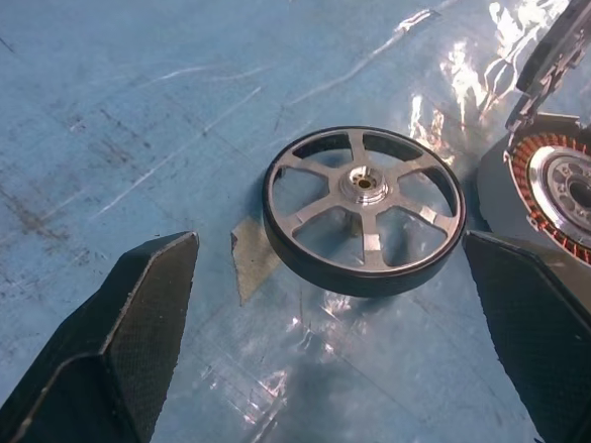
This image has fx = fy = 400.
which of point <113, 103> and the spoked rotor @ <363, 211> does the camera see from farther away point <113, 103>
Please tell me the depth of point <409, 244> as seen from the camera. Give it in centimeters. 18.9
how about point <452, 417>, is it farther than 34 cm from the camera No
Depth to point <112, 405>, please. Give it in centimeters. 6.4
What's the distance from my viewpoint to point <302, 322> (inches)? 6.4
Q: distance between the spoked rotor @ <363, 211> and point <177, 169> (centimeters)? 8.6
